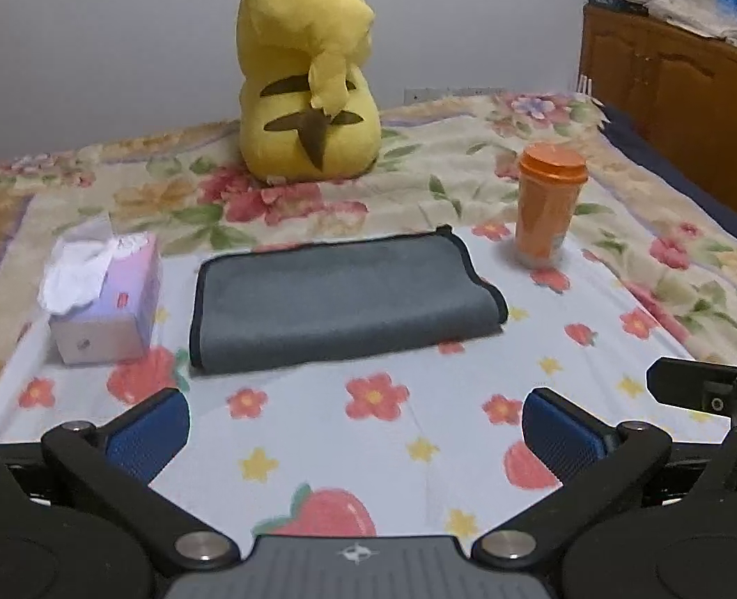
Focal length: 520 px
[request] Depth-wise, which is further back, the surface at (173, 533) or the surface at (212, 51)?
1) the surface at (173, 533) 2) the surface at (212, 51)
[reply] 2) the surface at (212, 51)
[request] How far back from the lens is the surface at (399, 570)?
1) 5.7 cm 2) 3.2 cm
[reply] 1) 5.7 cm
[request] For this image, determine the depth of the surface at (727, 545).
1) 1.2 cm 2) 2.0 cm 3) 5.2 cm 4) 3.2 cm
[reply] 3) 5.2 cm
